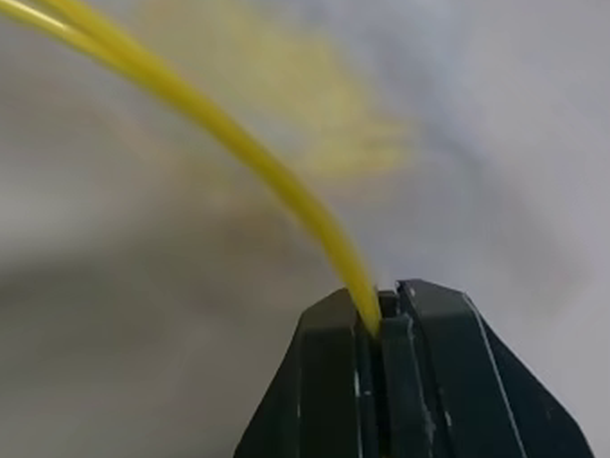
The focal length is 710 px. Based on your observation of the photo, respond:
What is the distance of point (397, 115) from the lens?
0.582 feet

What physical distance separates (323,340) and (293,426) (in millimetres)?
15

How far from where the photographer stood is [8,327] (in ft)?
0.33

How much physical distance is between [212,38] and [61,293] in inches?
2.88

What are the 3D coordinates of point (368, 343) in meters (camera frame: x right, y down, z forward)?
(0.007, 0.013, 0.080)

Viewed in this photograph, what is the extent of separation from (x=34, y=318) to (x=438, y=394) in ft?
0.21

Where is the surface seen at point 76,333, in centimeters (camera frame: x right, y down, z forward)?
(-3.5, 1.6, 10.7)

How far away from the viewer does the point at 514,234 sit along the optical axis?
17.8 centimetres

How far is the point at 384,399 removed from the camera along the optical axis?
0.235 feet

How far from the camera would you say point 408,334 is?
78 millimetres

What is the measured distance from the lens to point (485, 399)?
0.07m

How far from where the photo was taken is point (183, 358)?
11.3 centimetres

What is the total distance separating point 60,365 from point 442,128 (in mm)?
118

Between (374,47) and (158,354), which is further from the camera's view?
(374,47)

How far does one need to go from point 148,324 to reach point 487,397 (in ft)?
0.21

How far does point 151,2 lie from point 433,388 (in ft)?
0.38

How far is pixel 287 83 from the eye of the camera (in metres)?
0.16

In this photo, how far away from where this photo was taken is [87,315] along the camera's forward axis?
10.9cm

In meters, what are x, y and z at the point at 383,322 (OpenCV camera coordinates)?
(0.009, 0.011, 0.082)
